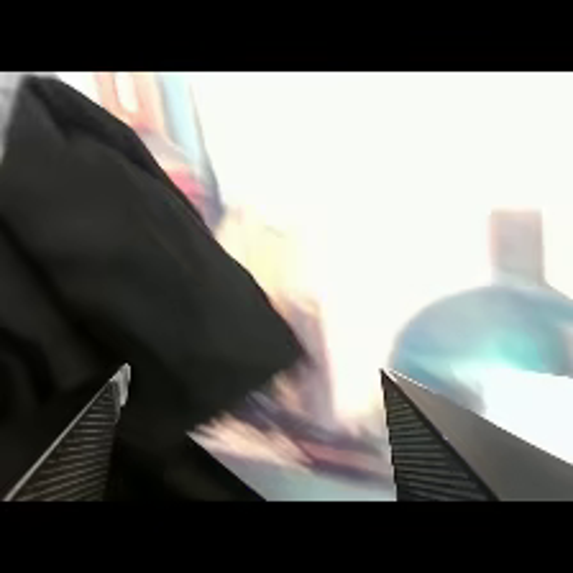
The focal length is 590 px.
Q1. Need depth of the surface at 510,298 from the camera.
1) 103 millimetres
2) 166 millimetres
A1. 2

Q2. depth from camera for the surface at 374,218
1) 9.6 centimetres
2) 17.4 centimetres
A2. 2

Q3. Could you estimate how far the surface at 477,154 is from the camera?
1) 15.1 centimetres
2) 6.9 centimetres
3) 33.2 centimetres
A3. 1

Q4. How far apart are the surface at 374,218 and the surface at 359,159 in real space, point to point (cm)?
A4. 1.8 centimetres

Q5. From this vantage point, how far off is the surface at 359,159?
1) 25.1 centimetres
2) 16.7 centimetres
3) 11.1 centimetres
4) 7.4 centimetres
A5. 2

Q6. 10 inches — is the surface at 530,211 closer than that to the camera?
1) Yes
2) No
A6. 1

